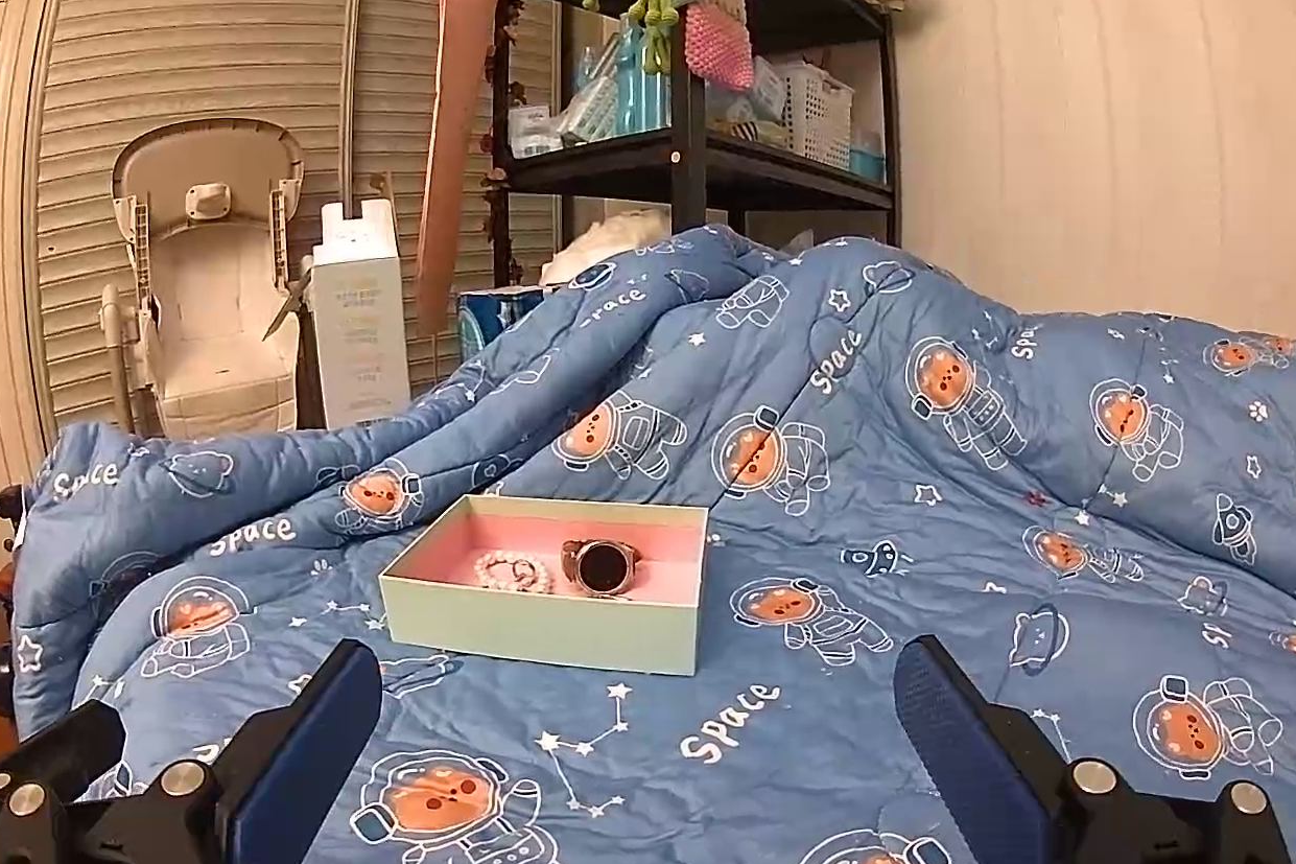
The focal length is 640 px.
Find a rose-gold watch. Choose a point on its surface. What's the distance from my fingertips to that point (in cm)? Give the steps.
Where the fingertips would meet: at (640, 632), depth ~ 12.9 cm
Rose-gold watch: at (598, 566), depth ~ 45.1 cm
Forward = object depth - fingertip depth = 45.1 - 12.9 = 32.2 cm
Right of the fingertips ~ -2.7 cm
Down from the fingertips ~ 4.2 cm
Total distance = sqrt(forward**2 + right**2 + down**2) = sqrt(32.2**2 + (-2.7)**2 + 4.2**2) = 32.6 cm
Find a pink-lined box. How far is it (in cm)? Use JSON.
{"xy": [437, 604], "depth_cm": 37.3}
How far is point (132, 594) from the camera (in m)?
0.353
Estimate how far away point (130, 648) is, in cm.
32.2
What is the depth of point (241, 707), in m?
0.294
